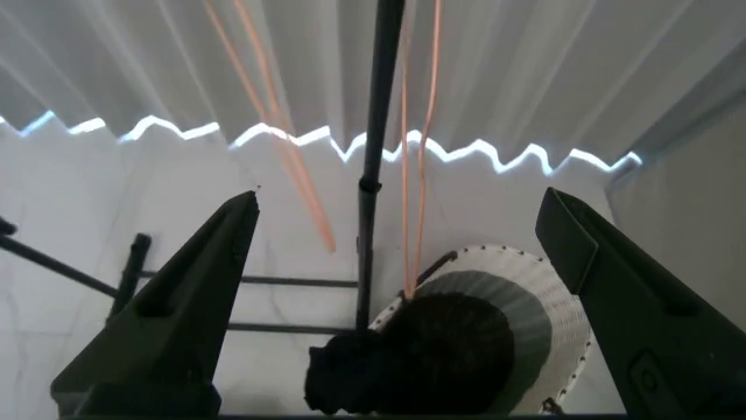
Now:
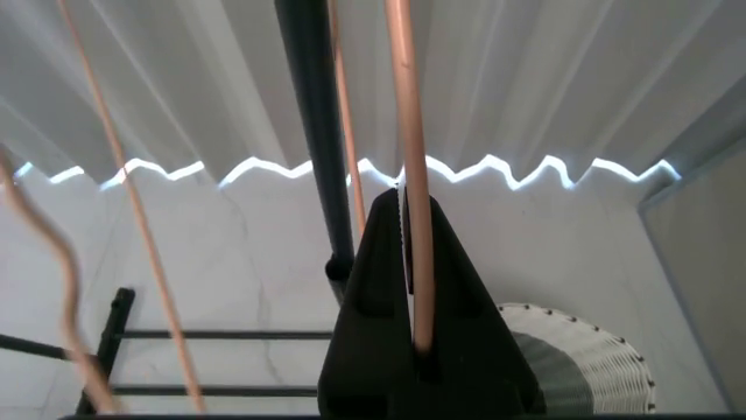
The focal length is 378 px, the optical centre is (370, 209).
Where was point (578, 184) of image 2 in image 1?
[557, 171]
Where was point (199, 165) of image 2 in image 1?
[214, 126]
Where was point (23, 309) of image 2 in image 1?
[46, 247]
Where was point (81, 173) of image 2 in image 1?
[101, 125]
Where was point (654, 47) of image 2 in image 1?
[626, 49]
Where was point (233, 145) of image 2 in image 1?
[248, 110]
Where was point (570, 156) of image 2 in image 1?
[551, 146]
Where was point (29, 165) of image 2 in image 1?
[51, 114]
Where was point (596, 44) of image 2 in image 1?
[577, 43]
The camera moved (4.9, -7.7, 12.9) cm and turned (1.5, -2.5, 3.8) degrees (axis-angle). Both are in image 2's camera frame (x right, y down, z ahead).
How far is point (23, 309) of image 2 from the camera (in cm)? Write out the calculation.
Match in image 1: (46, 247)
Lens distortion: small
Without the rotation = (46, 247) rotated by (-1.5, 2.5, -3.8) degrees = (76, 276)
Disparity in x = 76 - 23 = 53 px
Pixels from centre = 76 - 370 = -294 px
Depth = (focal length * move right - pixels from centre * move ahead) / disparity = (378 * 4.9 - (-294) * 12.9) / 53 = (1852.2 - (-3792.6)) / 53 = 5644.8 / 53 = 106.5 cm
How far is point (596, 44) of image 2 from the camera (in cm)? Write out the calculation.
Match in image 1: (577, 43)
Lens distortion: small
Without the rotation = (577, 43) rotated by (-1.5, 2.5, -3.8) degrees = (585, 37)
Disparity in x = 585 - 596 = -11 px
Pixels from centre = 585 - 370 = 215 px
Depth = (focal length * move right - pixels from centre * move ahead) / disparity = (378 * 4.9 - 215 * 12.9) / (-11) = (1852.2 - 2773.5) / (-11) = -921.3 / (-11) = 83.8 cm
